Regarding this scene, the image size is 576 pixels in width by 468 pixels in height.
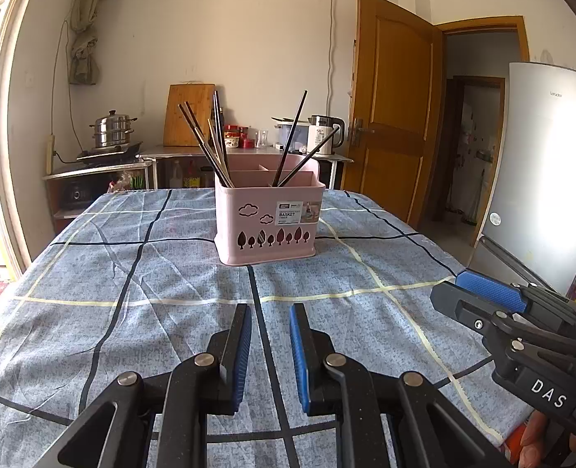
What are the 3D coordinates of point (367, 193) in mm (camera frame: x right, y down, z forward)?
(552, -279, 1682)

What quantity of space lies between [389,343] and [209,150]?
0.966ft

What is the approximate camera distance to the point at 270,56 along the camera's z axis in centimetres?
144.9

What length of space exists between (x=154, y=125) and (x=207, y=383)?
5.952 feet

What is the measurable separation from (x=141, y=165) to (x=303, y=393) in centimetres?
133.7

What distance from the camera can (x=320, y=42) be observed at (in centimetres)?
146.8

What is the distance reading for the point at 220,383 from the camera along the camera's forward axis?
0.069 meters

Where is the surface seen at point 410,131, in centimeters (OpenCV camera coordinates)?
(87.5, -73.2, 155.1)

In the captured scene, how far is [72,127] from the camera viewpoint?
1.137 meters

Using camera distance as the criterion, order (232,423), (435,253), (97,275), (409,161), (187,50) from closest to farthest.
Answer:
(232,423), (97,275), (435,253), (187,50), (409,161)

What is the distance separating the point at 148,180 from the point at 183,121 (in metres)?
0.533

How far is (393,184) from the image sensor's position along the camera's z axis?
5.592 ft

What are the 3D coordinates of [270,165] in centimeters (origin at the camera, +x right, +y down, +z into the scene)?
(-2.7, -11.0, 40.0)

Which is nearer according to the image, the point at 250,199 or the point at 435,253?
the point at 250,199

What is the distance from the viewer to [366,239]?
0.461m

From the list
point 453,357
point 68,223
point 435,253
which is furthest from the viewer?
point 68,223

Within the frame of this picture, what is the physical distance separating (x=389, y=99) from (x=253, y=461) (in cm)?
180.5

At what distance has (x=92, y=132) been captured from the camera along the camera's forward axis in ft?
4.242

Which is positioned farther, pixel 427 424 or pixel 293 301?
pixel 293 301

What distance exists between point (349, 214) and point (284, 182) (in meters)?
0.289

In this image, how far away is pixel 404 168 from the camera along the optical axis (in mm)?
1676

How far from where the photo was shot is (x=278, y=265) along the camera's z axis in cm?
35.2

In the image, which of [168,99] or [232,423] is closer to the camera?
[232,423]
